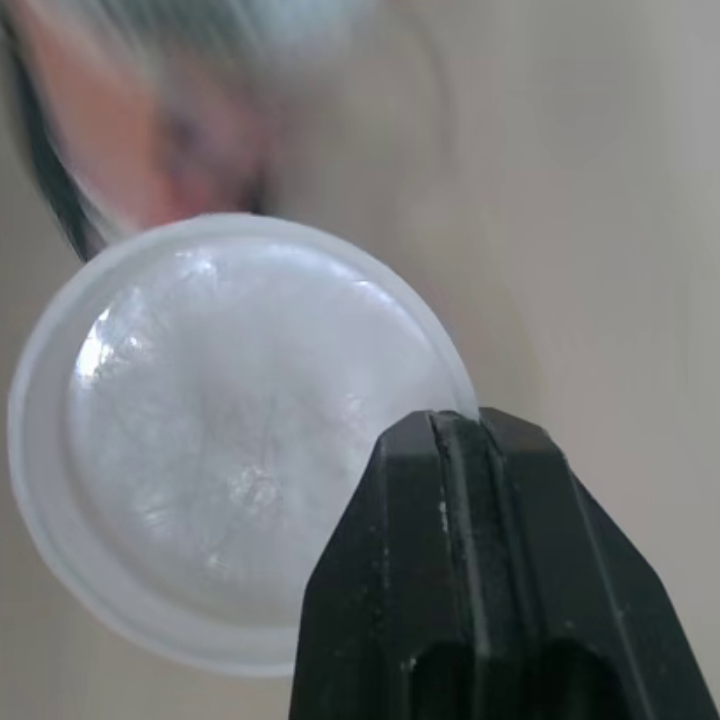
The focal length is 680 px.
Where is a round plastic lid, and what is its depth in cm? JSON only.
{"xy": [214, 378], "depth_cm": 11.6}
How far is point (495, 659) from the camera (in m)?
0.057
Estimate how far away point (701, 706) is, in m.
0.055
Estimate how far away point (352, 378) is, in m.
0.116
